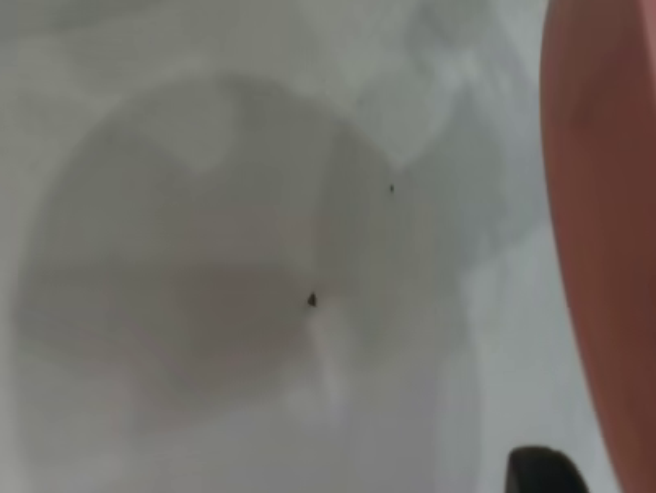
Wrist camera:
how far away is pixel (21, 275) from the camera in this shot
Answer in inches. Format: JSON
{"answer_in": 11.1}

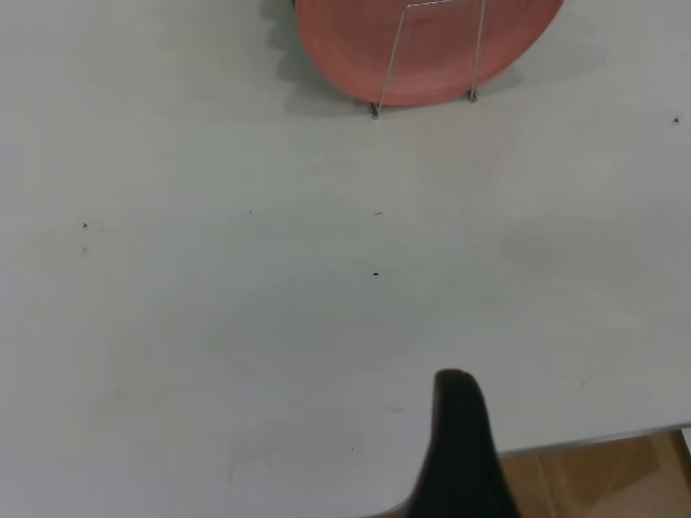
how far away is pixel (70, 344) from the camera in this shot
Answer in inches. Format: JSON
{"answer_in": 17.6}

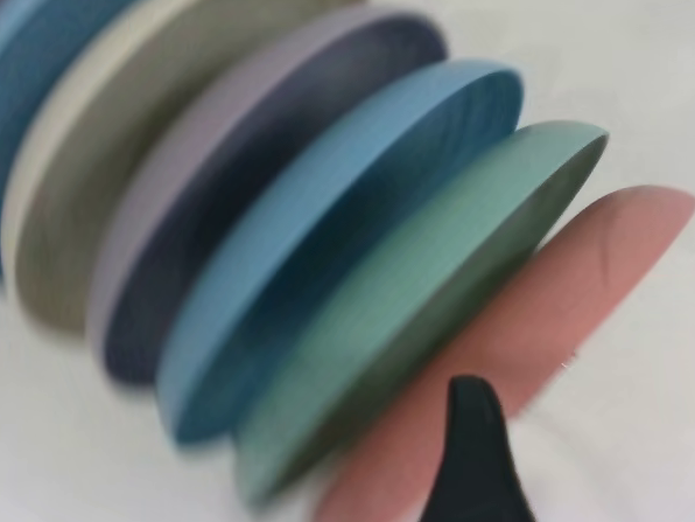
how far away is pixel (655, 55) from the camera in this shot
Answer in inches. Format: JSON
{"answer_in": 16.3}

